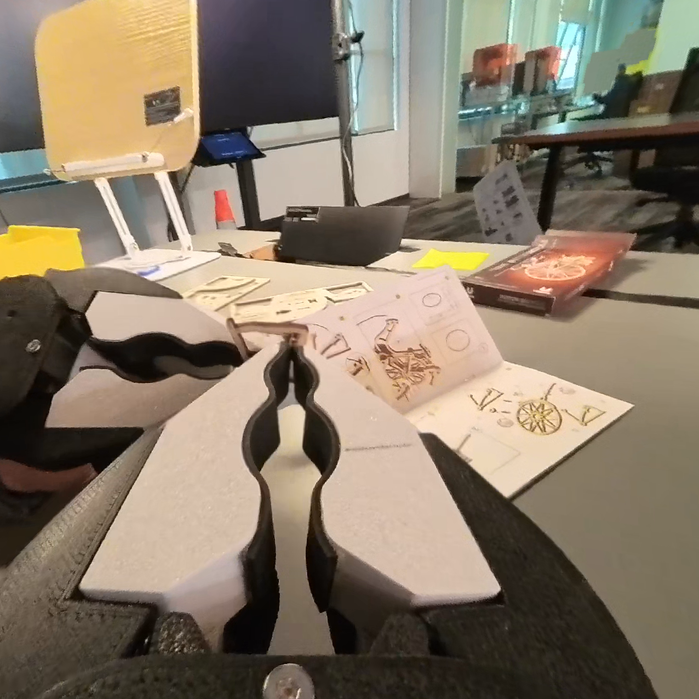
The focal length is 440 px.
distance camera to the point at (x=308, y=166):
4.37 m
the dark kit box at (x=547, y=271) vs the bench at (x=678, y=459) closest:
the bench
range to the point at (x=384, y=3):
4.82 m
larger camera distance the point at (x=458, y=332) or the point at (x=369, y=176):
the point at (x=369, y=176)
